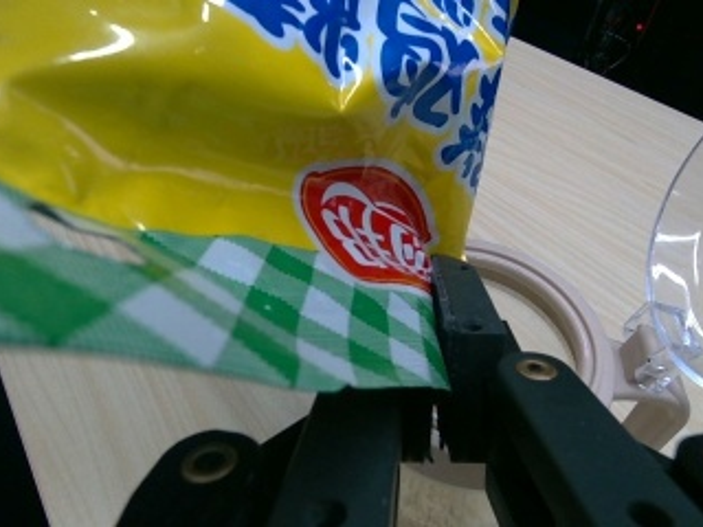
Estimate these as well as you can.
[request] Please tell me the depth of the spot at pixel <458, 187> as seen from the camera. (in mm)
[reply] 112 mm.
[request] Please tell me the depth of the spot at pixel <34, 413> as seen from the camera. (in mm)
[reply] 211 mm.
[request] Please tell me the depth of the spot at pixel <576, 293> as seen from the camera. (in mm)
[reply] 148 mm.
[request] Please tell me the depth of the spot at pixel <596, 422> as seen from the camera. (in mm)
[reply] 58 mm.
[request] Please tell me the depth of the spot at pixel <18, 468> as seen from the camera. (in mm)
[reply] 199 mm.
